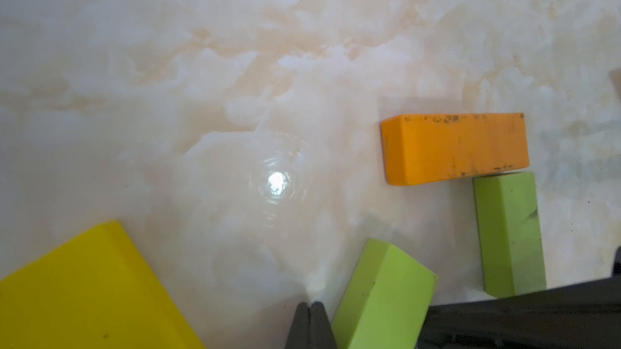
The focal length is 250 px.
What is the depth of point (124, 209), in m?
0.08
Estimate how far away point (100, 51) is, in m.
0.08
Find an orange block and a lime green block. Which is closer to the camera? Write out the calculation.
Orange block: pixel (436, 147), depth ≈ 11.0 cm
Lime green block: pixel (379, 319), depth ≈ 9.0 cm
Comparison: 9.0 < 11.0
Answer: lime green block
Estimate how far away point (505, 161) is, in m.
0.13
